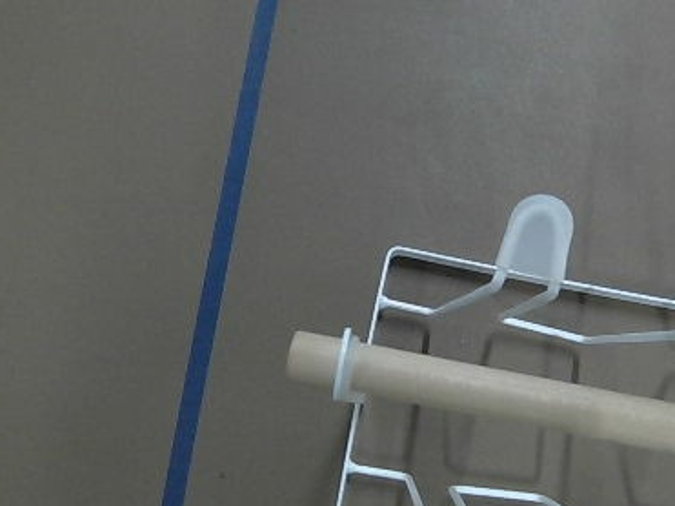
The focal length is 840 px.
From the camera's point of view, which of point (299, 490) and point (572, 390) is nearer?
point (572, 390)

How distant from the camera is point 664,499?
14.69 inches

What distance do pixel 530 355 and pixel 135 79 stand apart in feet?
0.777

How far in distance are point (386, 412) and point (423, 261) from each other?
74 mm

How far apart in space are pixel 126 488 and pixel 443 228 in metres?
0.193

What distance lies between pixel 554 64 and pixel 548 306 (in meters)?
0.122

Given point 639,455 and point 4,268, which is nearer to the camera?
point 639,455

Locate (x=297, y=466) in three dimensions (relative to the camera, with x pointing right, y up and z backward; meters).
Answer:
(-0.019, -0.100, -0.390)

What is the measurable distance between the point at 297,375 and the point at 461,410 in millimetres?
46

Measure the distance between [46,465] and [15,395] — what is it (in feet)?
0.118

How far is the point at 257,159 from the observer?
1.384 feet

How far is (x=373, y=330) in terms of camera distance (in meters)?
0.398

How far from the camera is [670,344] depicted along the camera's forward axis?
38.7 cm

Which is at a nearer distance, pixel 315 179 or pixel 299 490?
pixel 299 490

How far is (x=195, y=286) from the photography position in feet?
1.350

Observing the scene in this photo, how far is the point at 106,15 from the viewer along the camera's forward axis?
443mm

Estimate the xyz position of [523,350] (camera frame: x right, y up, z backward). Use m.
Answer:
(0.088, -0.046, -0.392)

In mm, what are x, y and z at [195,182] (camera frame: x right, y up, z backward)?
(-68, 34, -422)

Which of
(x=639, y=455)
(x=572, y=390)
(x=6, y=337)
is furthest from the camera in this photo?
(x=6, y=337)

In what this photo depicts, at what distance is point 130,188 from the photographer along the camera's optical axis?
1.390ft

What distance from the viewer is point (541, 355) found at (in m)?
0.391

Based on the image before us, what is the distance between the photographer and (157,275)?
41.4cm

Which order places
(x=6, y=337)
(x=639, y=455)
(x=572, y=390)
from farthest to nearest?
1. (x=6, y=337)
2. (x=639, y=455)
3. (x=572, y=390)
